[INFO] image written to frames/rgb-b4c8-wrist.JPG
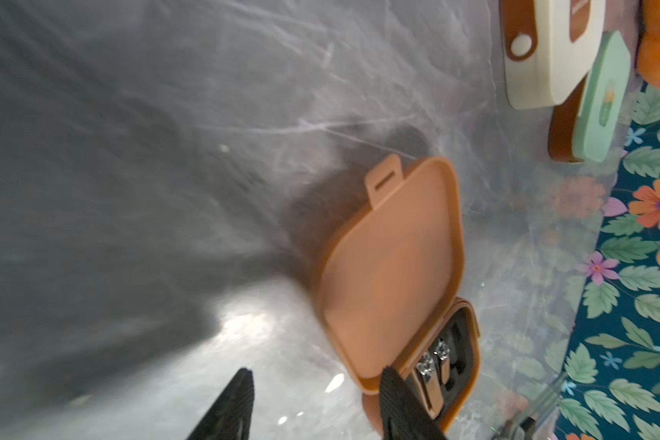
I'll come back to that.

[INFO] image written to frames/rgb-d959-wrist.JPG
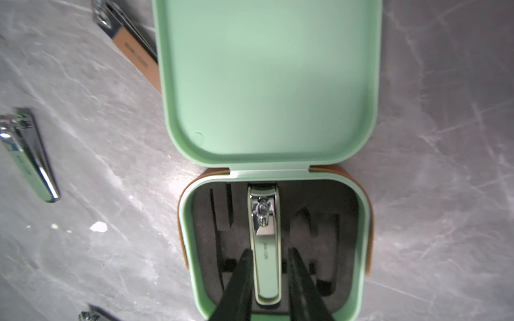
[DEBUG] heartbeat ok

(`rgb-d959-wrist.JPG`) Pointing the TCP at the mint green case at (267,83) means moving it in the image up.
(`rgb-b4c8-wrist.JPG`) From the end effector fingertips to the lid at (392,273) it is 3in.
